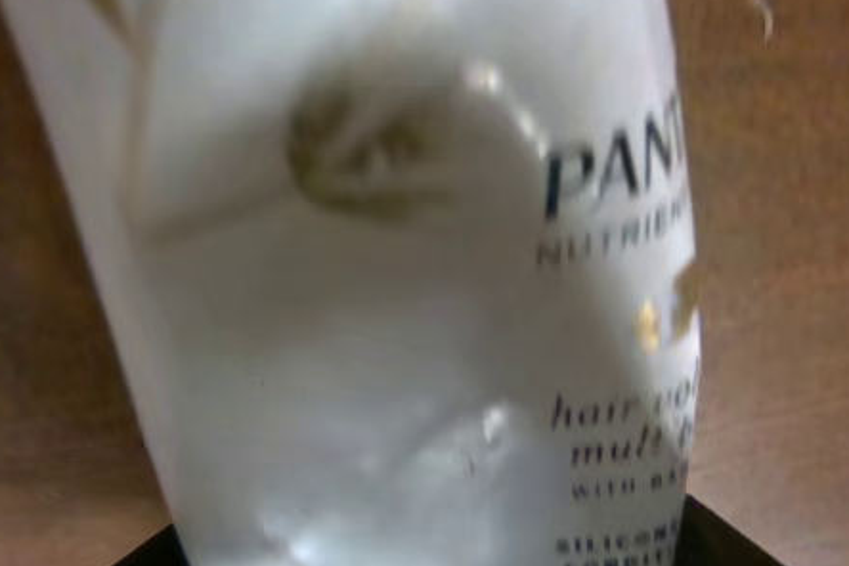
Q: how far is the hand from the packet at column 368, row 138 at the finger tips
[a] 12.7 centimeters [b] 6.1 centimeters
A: b
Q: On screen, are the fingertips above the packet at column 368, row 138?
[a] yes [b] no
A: b
